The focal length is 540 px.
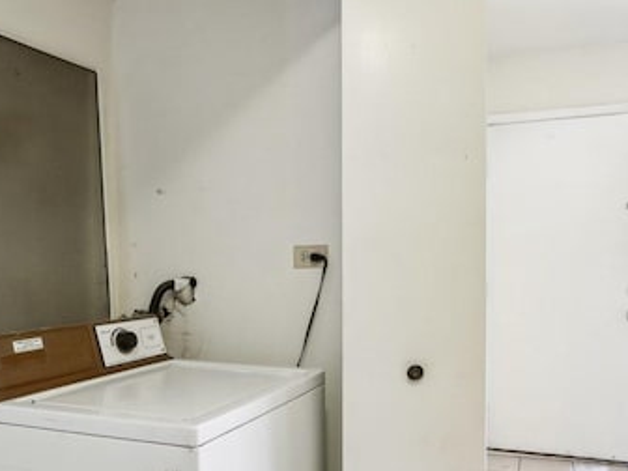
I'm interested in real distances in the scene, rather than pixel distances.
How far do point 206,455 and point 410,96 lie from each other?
1.01 meters

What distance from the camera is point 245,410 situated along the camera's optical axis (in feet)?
4.27

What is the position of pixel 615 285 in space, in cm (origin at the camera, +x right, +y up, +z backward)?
(182, -30, -306)

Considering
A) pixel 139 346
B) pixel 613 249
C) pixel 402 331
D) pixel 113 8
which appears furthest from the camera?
pixel 613 249

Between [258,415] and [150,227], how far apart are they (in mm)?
1072

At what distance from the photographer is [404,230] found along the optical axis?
4.62ft

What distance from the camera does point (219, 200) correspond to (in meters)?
2.05

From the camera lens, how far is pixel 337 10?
74.5 inches

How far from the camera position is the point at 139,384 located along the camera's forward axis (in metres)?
1.60

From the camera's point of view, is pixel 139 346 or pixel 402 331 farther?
pixel 139 346

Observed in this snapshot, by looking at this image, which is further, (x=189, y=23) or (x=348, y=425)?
(x=189, y=23)

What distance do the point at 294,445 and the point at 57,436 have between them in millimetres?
600

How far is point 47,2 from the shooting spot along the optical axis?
201 centimetres

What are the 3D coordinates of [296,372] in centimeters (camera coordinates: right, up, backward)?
(-5, -43, -166)

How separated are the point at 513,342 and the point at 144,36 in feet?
8.73

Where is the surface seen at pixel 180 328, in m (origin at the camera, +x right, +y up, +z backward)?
(-0.51, -0.36, -2.10)

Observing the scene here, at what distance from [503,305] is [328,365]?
1.88m

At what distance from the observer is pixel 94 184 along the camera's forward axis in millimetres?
2115

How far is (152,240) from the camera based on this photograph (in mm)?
2165

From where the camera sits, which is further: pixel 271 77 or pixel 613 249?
pixel 613 249

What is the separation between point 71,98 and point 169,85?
0.34 m

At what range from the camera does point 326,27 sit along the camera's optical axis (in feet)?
6.23

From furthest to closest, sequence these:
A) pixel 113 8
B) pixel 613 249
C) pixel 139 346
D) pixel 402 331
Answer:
pixel 613 249, pixel 113 8, pixel 139 346, pixel 402 331
